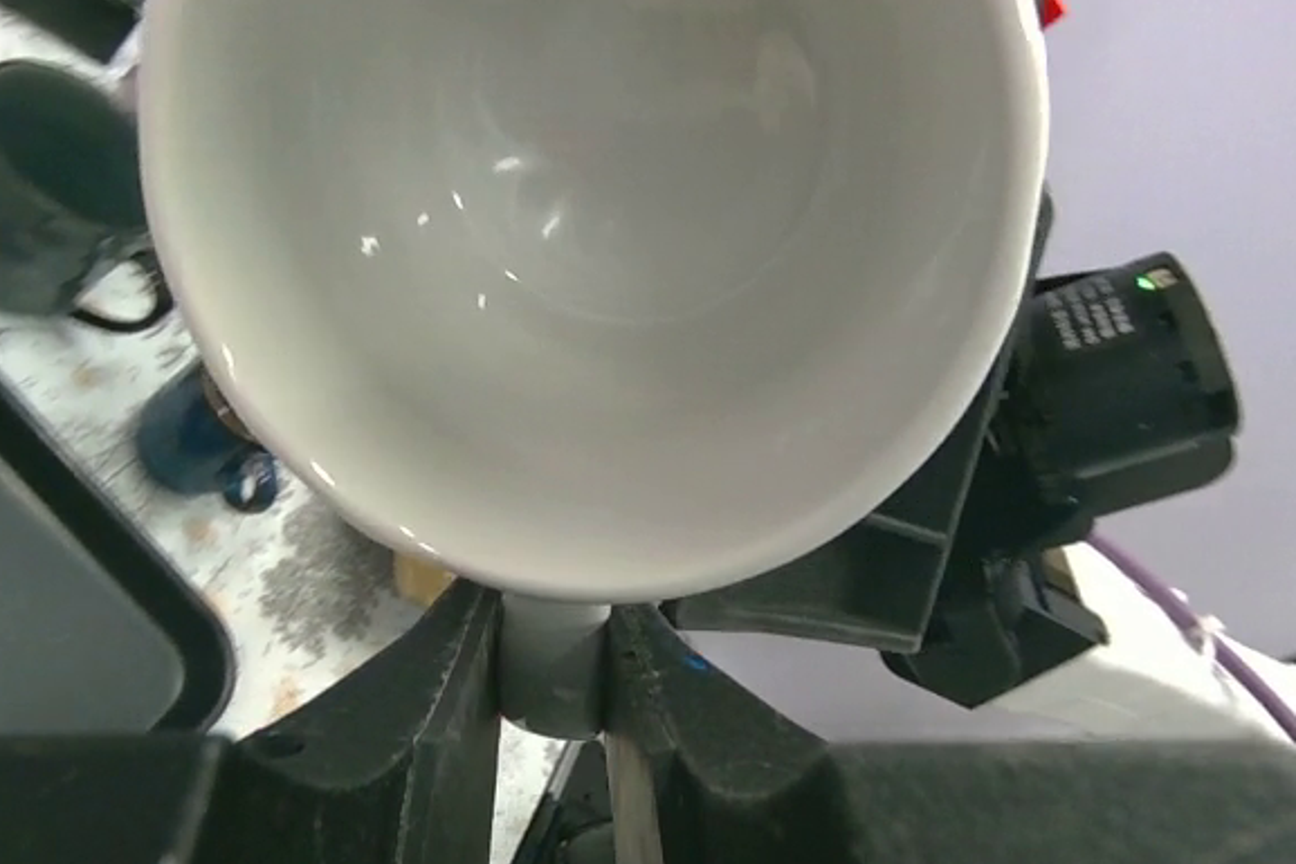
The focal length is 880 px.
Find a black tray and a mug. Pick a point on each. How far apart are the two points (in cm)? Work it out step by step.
Black tray: pixel (21, 611), depth ~ 38.1 cm
Mug: pixel (30, 191), depth ~ 36.9 cm
Gap across the image ~ 18.0 cm
Depth gap = 38.1 - 36.9 = 1.2 cm
Straight-line distance = sqrt(gap across the image**2 + depth gap**2) = sqrt(18.0**2 + 1.2**2) = 18.0 cm
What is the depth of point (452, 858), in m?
0.064
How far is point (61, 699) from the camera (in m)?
0.379
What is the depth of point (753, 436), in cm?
12.6
